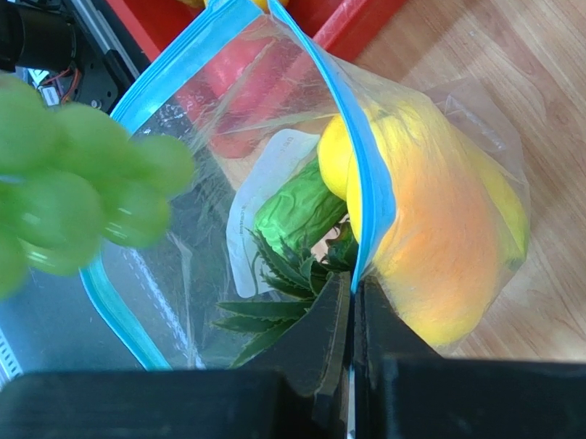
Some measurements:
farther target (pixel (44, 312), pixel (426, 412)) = pixel (44, 312)
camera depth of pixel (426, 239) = 17 centimeters
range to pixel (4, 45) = 48 centimeters
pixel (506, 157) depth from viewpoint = 31 centimeters
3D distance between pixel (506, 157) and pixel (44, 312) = 64 centimeters
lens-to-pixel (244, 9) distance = 16 centimeters
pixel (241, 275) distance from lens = 22 centimeters
